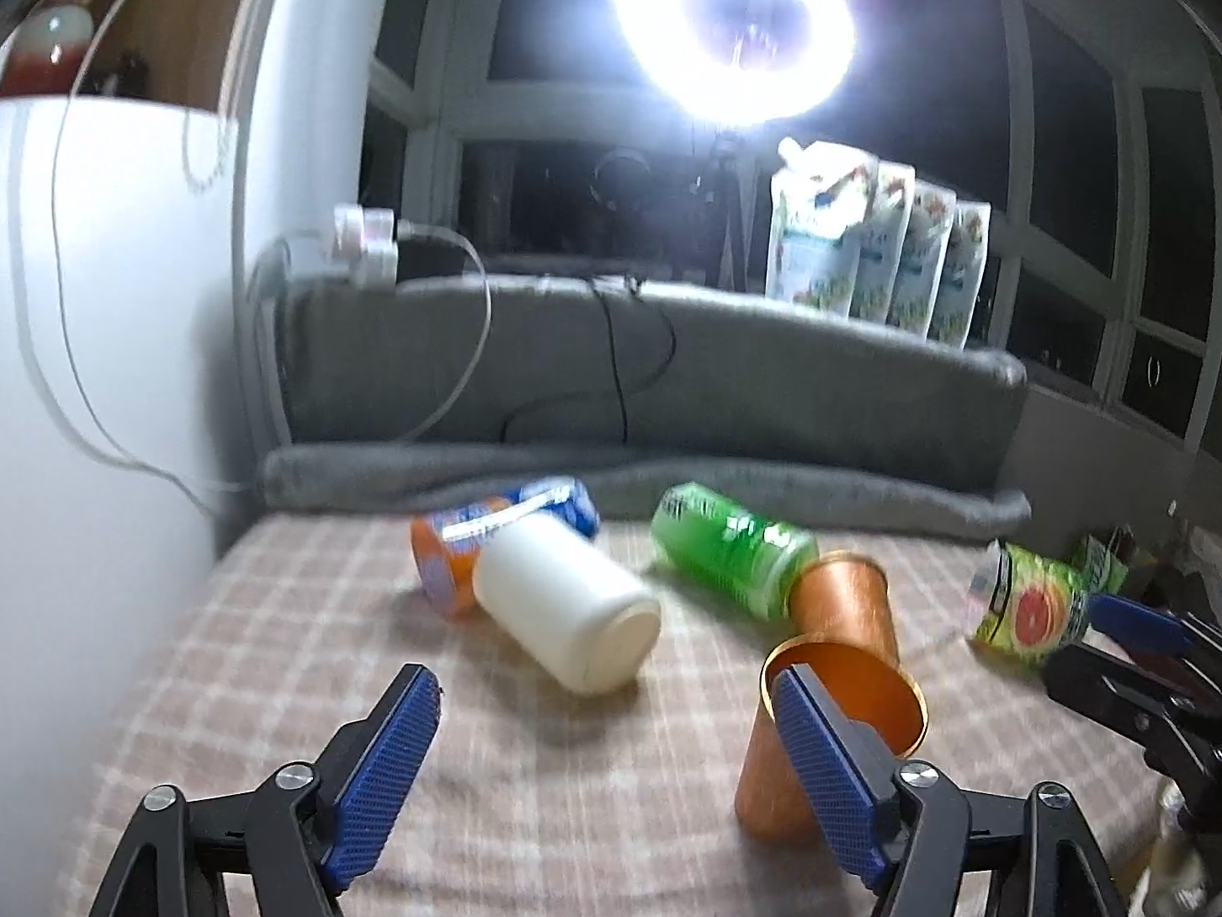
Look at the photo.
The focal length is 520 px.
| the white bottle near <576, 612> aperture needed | 7 cm |
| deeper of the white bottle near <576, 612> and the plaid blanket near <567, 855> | the white bottle |
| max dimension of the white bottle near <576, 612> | 11 cm |
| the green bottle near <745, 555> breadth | 6 cm |
